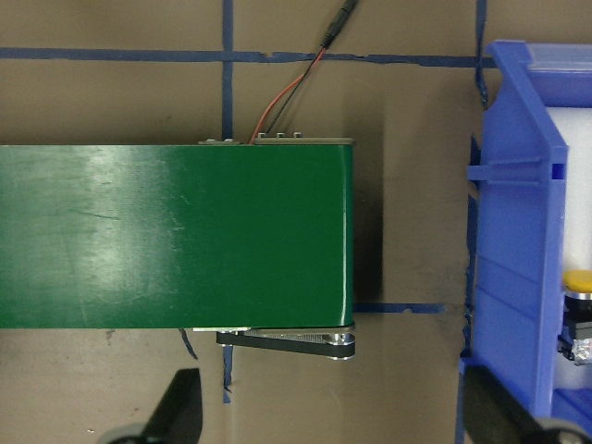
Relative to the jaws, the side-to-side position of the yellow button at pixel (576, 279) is 23.7 centimetres right.
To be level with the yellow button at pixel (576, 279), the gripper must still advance 22.0 centimetres.
